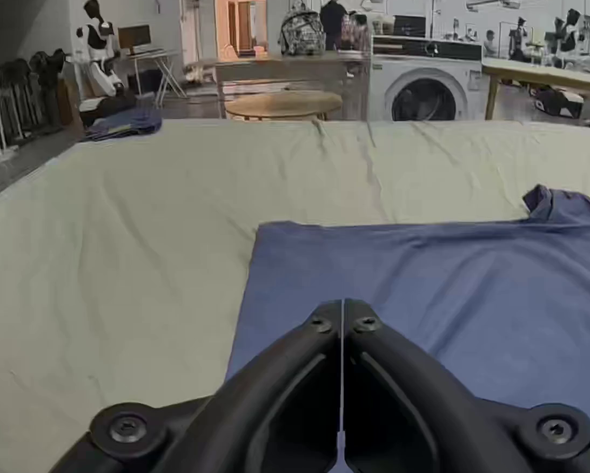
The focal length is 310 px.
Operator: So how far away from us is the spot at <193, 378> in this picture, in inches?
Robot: 11.3 inches
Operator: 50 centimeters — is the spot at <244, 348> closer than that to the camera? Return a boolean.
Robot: true
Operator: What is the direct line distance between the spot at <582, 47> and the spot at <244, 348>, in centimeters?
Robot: 491.5 centimeters
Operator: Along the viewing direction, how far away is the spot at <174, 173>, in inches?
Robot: 25.5 inches
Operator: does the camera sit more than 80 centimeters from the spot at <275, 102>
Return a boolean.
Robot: true
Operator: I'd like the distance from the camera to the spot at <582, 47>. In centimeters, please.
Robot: 224.2 centimeters
